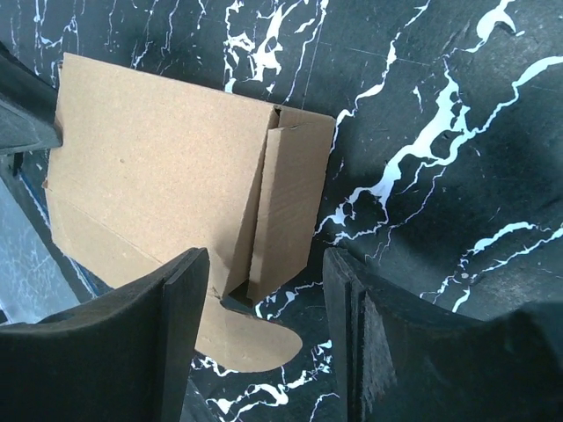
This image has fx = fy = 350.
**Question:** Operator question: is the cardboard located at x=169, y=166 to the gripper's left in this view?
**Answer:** Yes.

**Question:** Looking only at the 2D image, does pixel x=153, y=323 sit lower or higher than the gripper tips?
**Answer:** In the 2D image, pixel x=153, y=323 appears lower than the gripper tips.

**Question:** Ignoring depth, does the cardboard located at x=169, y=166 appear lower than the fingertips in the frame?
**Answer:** No.

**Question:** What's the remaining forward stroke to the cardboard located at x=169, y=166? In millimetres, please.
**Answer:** Projected onto the approach axis, the distance from the fingertips to the cardboard located at x=169, y=166 comes to 48 millimetres.

